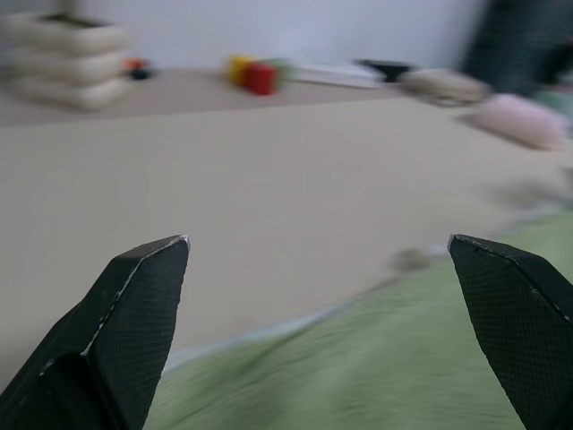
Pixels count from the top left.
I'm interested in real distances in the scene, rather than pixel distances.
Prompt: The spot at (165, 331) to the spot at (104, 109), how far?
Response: Roughly 36.6 cm in a straight line.

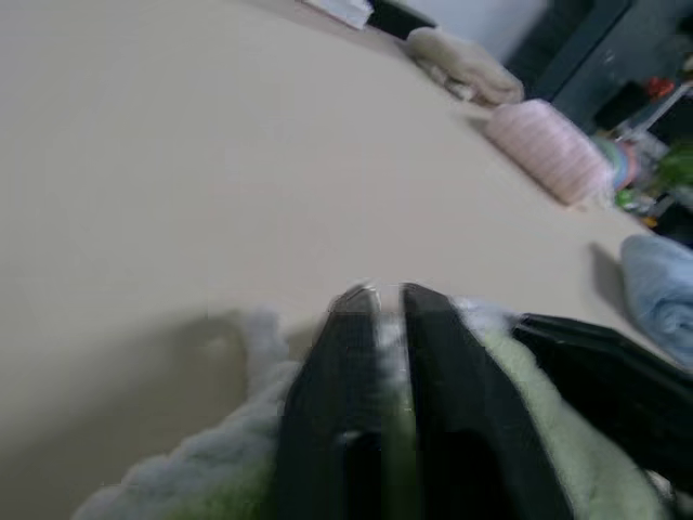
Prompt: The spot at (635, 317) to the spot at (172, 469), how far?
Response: Roughly 32.9 cm in a straight line.

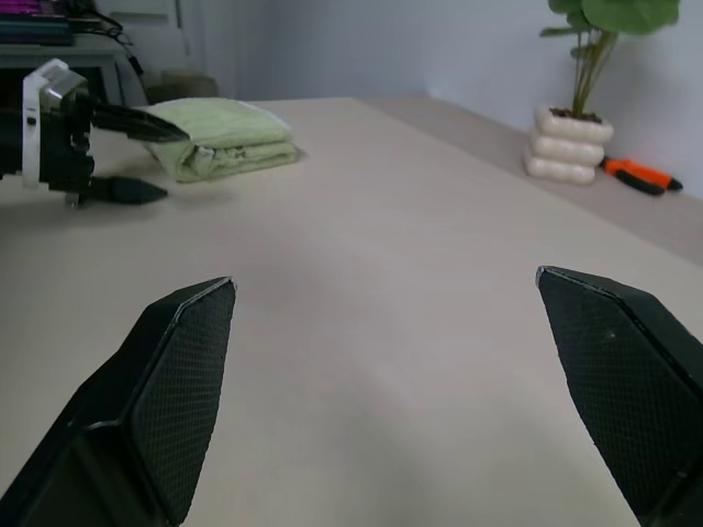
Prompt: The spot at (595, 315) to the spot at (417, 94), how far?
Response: Roughly 88.3 cm in a straight line.

